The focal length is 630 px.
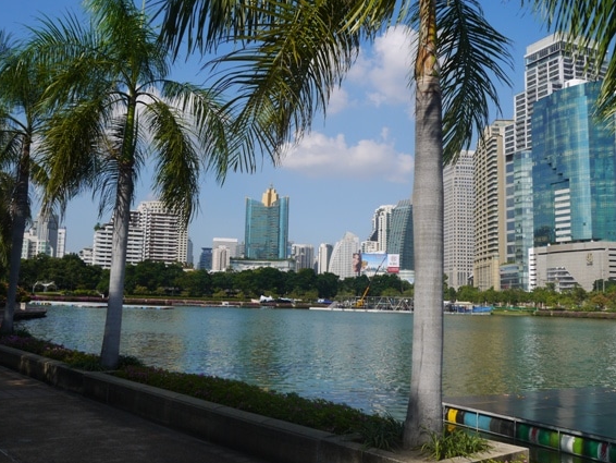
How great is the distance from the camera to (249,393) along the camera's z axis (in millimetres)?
8245

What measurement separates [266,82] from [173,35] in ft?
4.66

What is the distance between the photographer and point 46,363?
12.0 metres

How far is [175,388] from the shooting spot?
912cm

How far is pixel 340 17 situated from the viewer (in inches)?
238

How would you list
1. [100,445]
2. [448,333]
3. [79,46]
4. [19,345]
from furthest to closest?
[448,333] → [19,345] → [79,46] → [100,445]

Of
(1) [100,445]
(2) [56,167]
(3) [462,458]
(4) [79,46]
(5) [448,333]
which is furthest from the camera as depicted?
(5) [448,333]

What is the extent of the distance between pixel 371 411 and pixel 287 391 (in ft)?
11.1

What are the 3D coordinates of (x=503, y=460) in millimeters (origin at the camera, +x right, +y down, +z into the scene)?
(1705, 1996, 5599)

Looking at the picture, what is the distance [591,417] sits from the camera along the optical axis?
37.5 feet

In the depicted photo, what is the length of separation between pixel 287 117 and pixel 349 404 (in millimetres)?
11247

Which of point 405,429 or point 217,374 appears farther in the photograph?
point 217,374

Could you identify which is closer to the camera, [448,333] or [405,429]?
[405,429]

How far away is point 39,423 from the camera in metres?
8.20

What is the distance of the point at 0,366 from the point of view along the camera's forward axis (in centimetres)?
1454

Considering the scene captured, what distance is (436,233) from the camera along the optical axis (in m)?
5.97

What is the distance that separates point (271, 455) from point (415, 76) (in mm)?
4158

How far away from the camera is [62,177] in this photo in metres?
10.1

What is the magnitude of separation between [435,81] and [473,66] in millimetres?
1683

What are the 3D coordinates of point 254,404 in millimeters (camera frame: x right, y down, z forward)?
(-658, 2107, 7713)

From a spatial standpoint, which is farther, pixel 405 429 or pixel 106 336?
pixel 106 336

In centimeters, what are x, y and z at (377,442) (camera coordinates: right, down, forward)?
(63, 193, 582)

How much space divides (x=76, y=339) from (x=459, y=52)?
1212 inches
